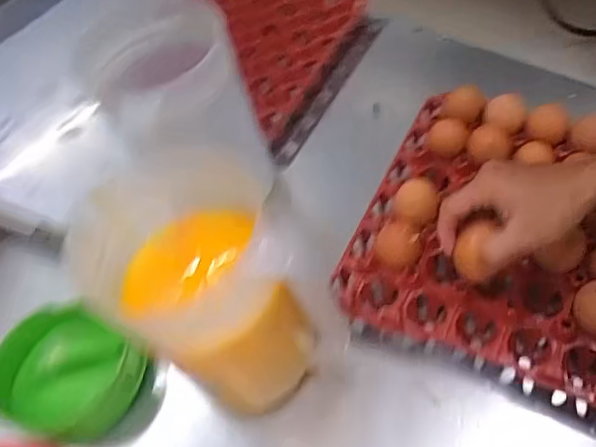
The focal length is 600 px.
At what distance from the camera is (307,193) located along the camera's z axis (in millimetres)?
677

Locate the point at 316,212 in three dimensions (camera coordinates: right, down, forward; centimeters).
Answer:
(2.2, -1.3, 67.1)

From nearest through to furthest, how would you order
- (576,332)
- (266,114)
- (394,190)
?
(576,332), (394,190), (266,114)

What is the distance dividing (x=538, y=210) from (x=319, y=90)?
41.2 centimetres

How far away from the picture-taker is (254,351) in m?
0.48

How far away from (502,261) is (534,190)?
58 mm

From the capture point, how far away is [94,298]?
0.46 meters

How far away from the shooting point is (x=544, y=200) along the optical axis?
1.371 ft

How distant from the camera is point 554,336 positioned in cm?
49.2

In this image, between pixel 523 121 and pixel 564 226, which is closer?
pixel 564 226

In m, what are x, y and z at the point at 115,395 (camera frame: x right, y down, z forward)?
(-0.158, 0.152, 0.581)

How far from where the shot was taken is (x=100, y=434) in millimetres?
584

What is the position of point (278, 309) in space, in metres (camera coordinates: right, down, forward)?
(-0.013, 0.064, 0.462)

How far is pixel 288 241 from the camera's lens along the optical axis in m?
0.63

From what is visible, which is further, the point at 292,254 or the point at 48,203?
the point at 48,203

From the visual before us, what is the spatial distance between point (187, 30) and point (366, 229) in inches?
10.00

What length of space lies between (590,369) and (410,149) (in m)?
0.28

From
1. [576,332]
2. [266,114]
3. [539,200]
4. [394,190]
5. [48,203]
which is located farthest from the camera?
[48,203]

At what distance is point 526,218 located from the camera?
0.42 meters

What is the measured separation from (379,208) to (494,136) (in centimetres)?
14.1

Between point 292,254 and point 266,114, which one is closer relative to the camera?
point 292,254

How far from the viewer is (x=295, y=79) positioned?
75.3 cm

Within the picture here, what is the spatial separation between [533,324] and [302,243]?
9.77 inches
